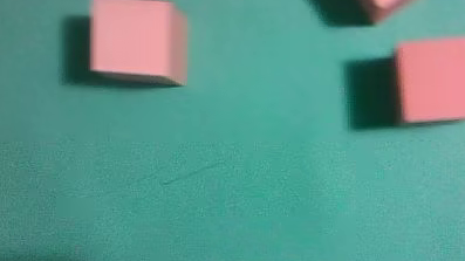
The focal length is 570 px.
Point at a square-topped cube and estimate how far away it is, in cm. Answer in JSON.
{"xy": [438, 69], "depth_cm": 22.7}
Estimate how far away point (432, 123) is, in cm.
24.8
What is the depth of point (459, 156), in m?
0.253
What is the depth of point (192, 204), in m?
0.259
